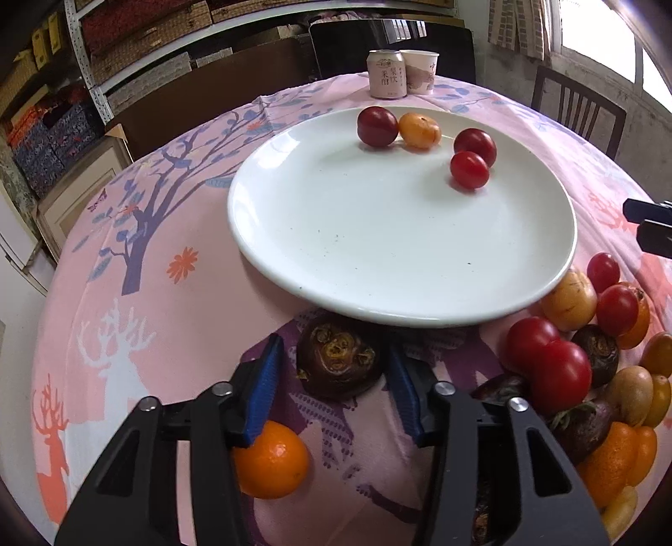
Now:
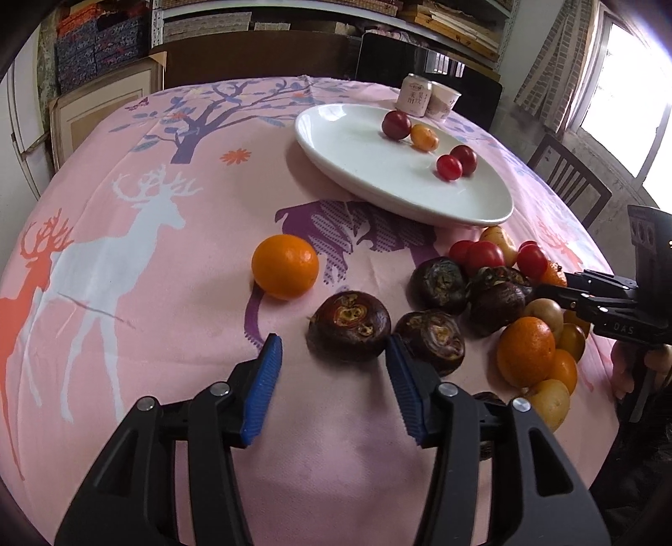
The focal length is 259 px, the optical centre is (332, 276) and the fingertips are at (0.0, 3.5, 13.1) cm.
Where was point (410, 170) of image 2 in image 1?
[416, 191]
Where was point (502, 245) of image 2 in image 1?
[578, 296]
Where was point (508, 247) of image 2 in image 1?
[585, 295]
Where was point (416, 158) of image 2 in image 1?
[419, 167]
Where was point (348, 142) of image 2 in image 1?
[320, 177]
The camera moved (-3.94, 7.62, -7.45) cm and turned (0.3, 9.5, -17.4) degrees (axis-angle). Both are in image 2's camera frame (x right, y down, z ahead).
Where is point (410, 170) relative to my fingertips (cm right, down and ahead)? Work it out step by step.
In image 1: (416, 191)
Lens distortion: too large to triangulate
Depth ≈ 26.5 cm
Right of the camera ≈ 8.8 cm
Down from the camera ≈ -12.0 cm
From the fingertips = (right, down, depth) − fingertips = (8.8, -12.0, 26.5) − (0.0, 3.5, 13.1) = (8.8, -15.5, 13.4) cm
Is that point where the fingertips would close? no
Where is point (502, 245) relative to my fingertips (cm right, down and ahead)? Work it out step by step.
In image 1: (578, 296)
Lens distortion: too large to triangulate
Depth ≈ 18.2 cm
Right of the camera ≈ 14.3 cm
Down from the camera ≈ -2.7 cm
From the fingertips = (right, down, depth) − fingertips = (14.3, -2.7, 18.2) − (0.0, 3.5, 13.1) = (14.3, -6.2, 5.1) cm
Is that point where the fingertips would close? no
